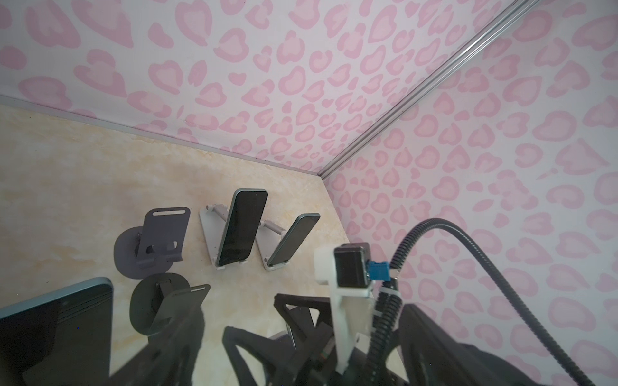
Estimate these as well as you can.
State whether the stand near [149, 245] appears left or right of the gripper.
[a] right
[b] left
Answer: b
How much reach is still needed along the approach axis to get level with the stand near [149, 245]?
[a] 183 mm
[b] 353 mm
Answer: a
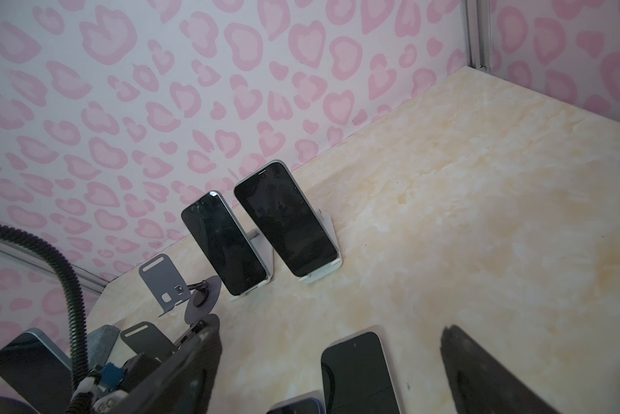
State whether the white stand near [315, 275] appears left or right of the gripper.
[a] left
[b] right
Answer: a
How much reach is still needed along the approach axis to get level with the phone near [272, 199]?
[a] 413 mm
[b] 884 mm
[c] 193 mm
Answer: c
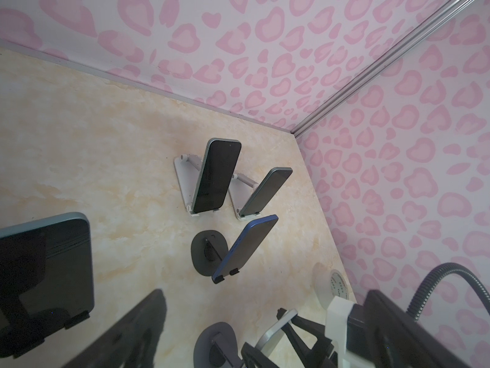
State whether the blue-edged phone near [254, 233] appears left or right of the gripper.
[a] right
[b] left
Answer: b
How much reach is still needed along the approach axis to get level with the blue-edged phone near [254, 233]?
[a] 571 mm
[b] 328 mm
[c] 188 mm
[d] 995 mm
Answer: c
